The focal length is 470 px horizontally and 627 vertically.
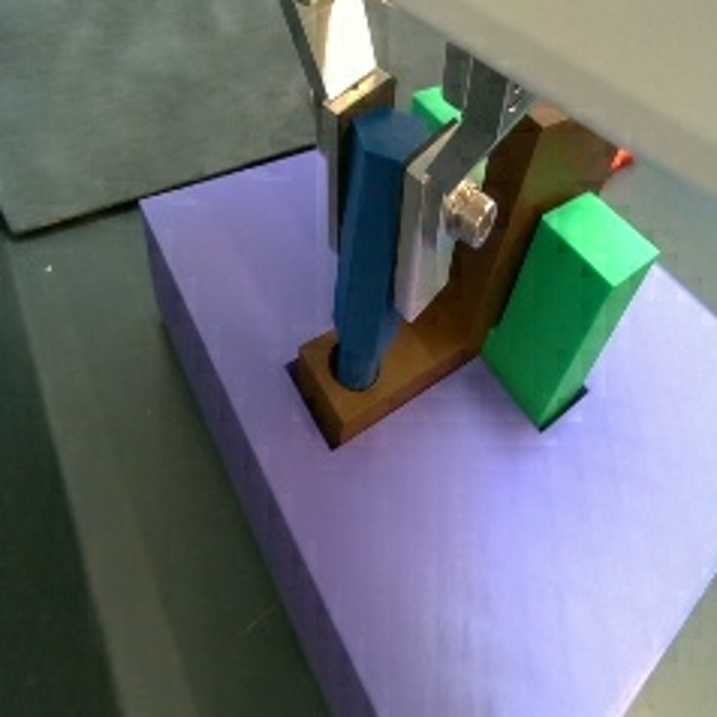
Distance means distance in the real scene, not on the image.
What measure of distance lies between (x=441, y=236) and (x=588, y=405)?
4.31 inches

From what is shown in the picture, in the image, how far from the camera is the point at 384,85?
0.133 meters

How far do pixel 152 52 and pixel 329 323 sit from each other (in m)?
0.205

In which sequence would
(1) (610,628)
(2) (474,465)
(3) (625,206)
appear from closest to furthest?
(1) (610,628), (2) (474,465), (3) (625,206)

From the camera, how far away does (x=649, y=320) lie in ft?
0.753

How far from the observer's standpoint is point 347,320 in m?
0.151

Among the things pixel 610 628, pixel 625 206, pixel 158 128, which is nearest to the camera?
pixel 610 628

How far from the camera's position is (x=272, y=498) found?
15.6cm

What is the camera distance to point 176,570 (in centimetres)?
18.8

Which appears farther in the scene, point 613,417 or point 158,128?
point 158,128

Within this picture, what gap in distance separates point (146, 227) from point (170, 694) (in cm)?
14.9

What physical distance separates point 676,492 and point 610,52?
0.528 ft

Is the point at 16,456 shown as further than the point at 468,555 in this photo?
Yes

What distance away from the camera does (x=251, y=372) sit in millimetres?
178

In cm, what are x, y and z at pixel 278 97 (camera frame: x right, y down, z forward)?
(-5.8, -14.3, 34.1)

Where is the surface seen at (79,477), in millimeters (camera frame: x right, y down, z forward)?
(-121, 39, 202)

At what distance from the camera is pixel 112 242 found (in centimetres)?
28.0

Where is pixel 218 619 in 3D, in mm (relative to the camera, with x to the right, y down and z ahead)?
(-54, 76, 182)

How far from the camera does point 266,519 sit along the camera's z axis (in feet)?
0.561

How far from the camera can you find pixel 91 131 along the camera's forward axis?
0.921ft

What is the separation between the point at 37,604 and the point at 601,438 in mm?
212

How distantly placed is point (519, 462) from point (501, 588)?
39 mm

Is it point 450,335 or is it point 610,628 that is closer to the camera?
point 610,628
